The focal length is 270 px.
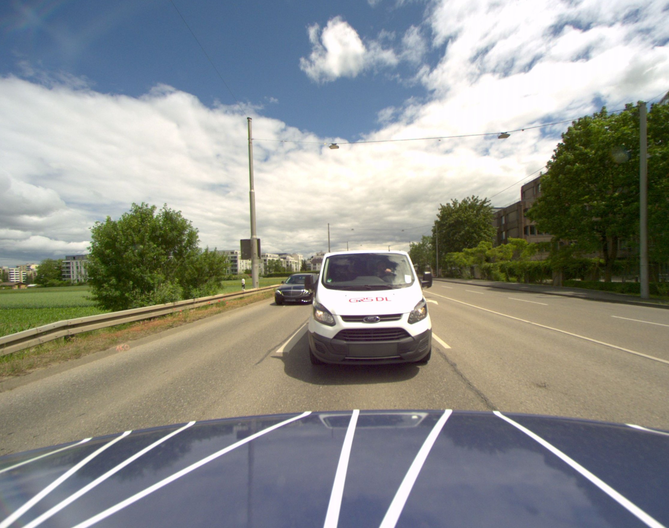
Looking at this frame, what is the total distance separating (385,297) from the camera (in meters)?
4.18

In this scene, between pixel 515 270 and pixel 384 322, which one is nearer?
pixel 384 322

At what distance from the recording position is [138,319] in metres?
7.64

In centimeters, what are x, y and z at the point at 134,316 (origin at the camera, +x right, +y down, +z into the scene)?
(-506, 137, 744)

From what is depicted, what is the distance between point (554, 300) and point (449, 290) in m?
8.39

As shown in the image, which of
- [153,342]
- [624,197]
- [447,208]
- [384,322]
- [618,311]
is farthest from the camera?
[447,208]

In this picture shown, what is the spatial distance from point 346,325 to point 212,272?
33.4 ft

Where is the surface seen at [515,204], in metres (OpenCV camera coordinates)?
(32.59, -10.54, 46.66)

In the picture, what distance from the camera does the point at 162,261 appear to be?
870 centimetres

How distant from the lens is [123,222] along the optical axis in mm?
7955

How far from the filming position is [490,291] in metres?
19.1

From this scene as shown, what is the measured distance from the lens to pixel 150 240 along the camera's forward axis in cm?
856

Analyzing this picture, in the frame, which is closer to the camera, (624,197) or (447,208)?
(624,197)

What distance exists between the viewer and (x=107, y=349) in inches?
230

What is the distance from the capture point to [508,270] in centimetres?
2951

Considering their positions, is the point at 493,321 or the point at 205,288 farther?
the point at 205,288

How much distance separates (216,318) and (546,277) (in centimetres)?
2764

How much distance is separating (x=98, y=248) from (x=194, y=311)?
324 cm

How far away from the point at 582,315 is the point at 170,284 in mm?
14171

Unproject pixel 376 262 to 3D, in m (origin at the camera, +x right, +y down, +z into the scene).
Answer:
(0.83, -0.02, 5.18)

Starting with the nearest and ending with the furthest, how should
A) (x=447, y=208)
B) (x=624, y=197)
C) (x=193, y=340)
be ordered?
(x=193, y=340) → (x=624, y=197) → (x=447, y=208)

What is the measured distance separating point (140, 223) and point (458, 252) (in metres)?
43.5

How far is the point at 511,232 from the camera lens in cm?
4855
